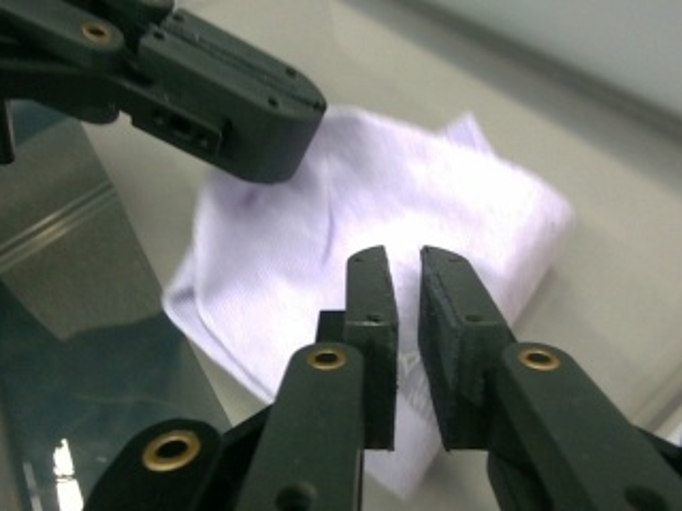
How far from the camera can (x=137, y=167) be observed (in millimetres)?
206

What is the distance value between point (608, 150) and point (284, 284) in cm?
12.2

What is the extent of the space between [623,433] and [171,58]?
100 mm

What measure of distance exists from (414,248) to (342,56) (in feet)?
0.495

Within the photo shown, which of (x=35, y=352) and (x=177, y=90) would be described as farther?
(x=35, y=352)

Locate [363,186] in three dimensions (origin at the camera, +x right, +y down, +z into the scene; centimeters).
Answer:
(0.5, -1.6, 10.5)

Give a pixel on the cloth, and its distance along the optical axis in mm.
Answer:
(393, 182), 102 mm

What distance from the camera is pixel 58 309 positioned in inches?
6.74

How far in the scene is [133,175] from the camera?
0.668ft

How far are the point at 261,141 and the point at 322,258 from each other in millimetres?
30

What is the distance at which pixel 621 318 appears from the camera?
0.123 m

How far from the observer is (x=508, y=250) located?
0.097m

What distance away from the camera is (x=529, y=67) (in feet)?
0.599

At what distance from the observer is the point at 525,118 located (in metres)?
0.170

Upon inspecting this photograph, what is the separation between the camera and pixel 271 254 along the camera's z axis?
109 mm

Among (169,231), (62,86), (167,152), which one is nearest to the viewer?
(62,86)

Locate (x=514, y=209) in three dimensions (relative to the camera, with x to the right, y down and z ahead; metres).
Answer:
(0.038, -0.010, 0.099)

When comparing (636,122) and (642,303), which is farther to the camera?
(636,122)
